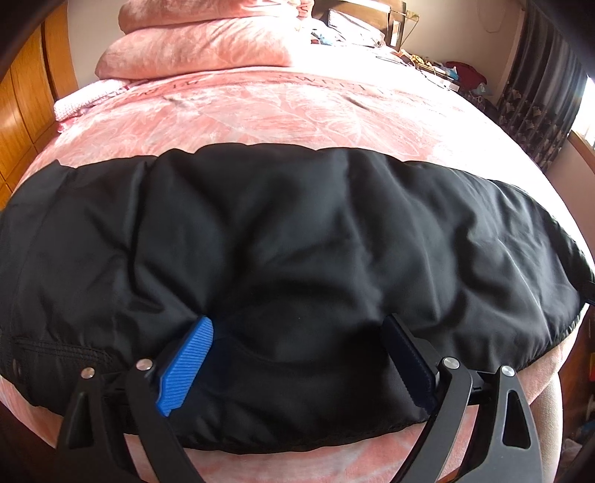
Prompt: What distance is there between the point at x=263, y=314 and the black pants at x=290, y=238, in centimeters? Just the number.
Response: 4.1

Prompt: Is distance camera to the pink blanket at x=298, y=108 smaller than 10 centimeters? Return a boolean.
Response: false

Prompt: Distance of the black pants at x=290, y=238 from the lens, in centimeters? Just the number.
Response: 11.6

Prompt: the depth at the point at x=163, y=180, in centimeters? Just the number.
Response: 11.8

Prompt: distance camera the point at x=308, y=350
Measure in centimeters. Just the number.
Response: 9.7

Prompt: How far is the point at x=282, y=382 from me, looking through this camera, in centimeters? Just the number.
Response: 8.8

